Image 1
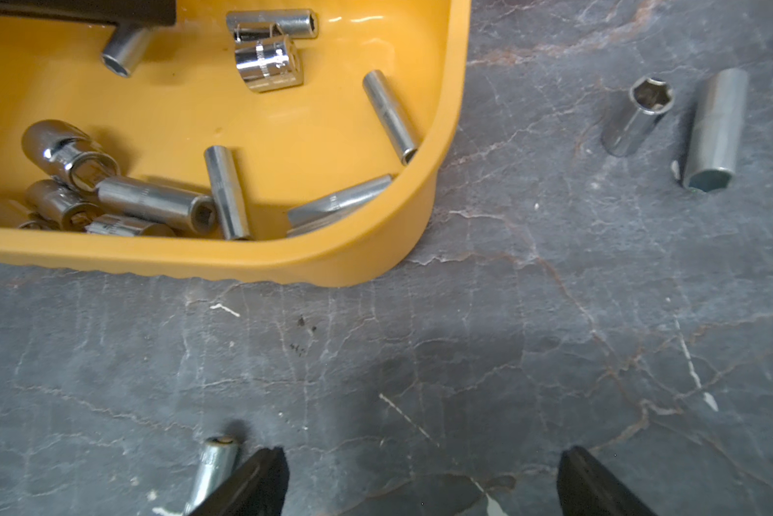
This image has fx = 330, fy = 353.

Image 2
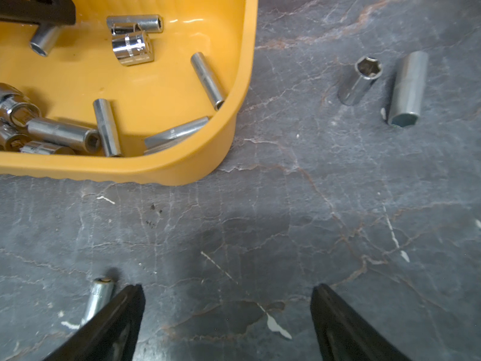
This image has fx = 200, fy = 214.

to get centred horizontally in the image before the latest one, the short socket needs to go right.
